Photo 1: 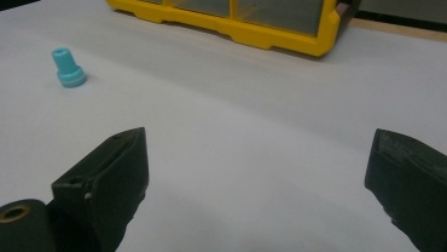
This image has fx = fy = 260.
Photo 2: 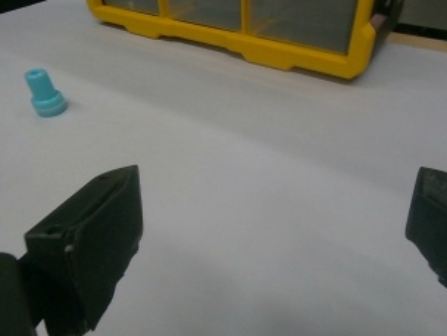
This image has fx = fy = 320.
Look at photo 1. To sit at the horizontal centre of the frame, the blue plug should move right.
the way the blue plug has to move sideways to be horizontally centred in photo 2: right.
